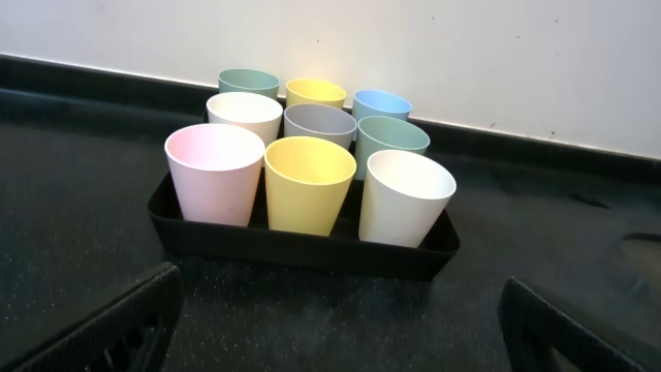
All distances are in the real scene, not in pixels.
| d(the spot at pixel (472,191), the spot at pixel (68,244)) | 0.450 m. |
| the spot at pixel (68,244) depth (from camera) | 0.273 m. |
| viewer distance to the spot at pixel (606,140) | 0.530 m. |
| the spot at pixel (269,281) camera depth | 0.273 m. |
| the spot at pixel (331,106) to the spot at pixel (269,281) straight line | 0.199 m. |
| distance the spot at pixel (71,178) to the spot at pixel (606,140) | 0.741 m. |
